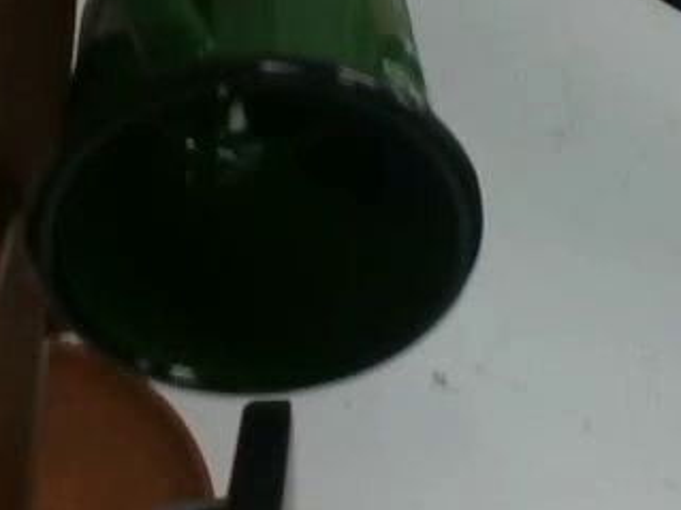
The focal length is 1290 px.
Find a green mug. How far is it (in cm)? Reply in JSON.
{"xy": [259, 210], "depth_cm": 31.6}
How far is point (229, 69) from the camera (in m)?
0.238
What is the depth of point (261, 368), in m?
0.289
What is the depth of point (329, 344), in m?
0.291
